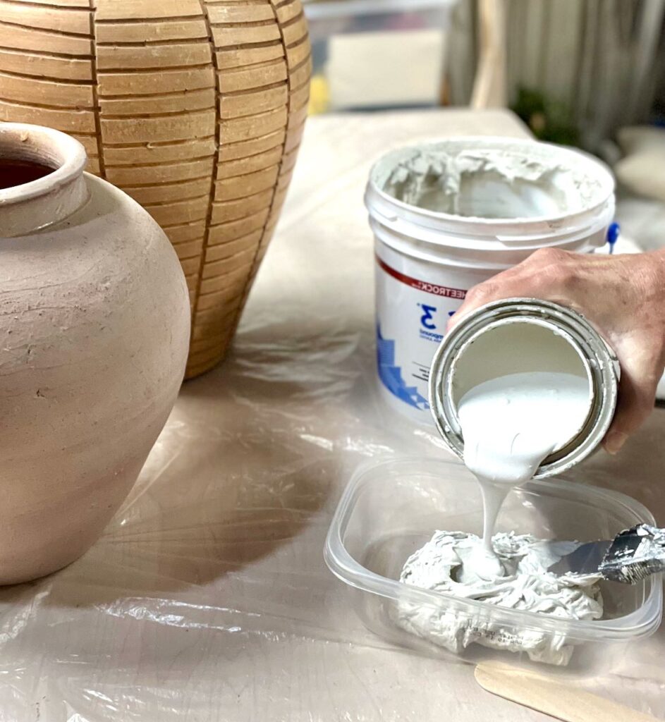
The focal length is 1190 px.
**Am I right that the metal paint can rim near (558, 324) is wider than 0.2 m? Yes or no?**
No.

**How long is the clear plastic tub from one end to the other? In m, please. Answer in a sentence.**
The overall length of the clear plastic tub works out to 0.181 m.

